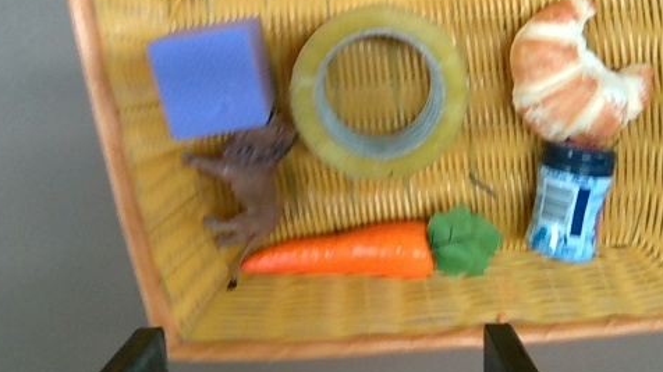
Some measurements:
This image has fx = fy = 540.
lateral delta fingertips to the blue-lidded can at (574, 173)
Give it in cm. Right: 15.2 centimeters.
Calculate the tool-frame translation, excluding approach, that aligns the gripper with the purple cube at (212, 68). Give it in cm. Left: 7.6 centimeters and up: 8.2 centimeters.
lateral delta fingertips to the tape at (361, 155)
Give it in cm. Right: 1.2 centimeters.
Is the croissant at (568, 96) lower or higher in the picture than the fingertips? Higher.
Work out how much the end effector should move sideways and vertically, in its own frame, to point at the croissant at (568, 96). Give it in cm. Right: 14.2 centimeters and up: 6.5 centimeters.
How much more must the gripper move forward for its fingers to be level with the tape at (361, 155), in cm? 19.0 centimeters.
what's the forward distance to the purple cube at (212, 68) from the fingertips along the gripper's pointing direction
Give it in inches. 6.5 inches.
